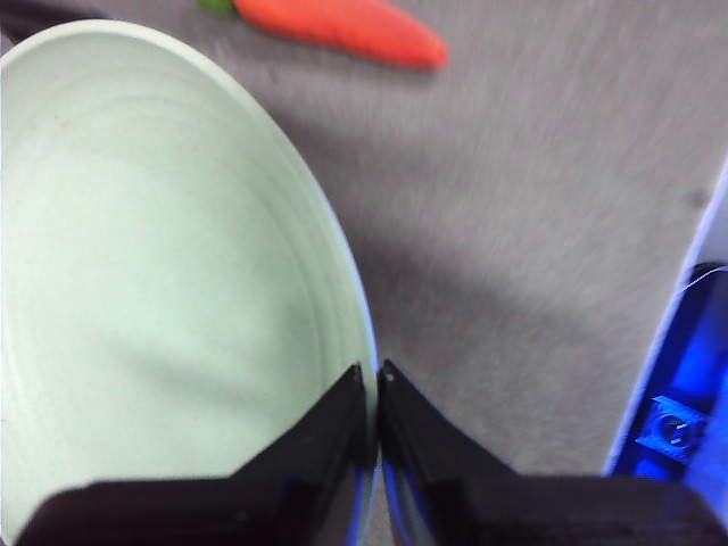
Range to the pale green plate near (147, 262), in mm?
169
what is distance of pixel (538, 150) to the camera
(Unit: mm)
271
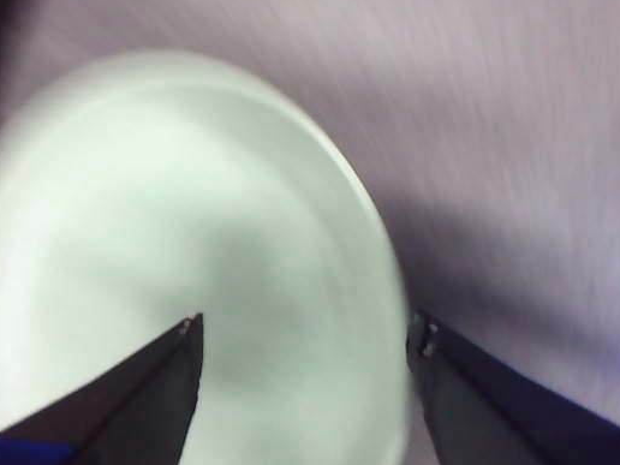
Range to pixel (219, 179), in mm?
214
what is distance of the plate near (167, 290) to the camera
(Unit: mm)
220
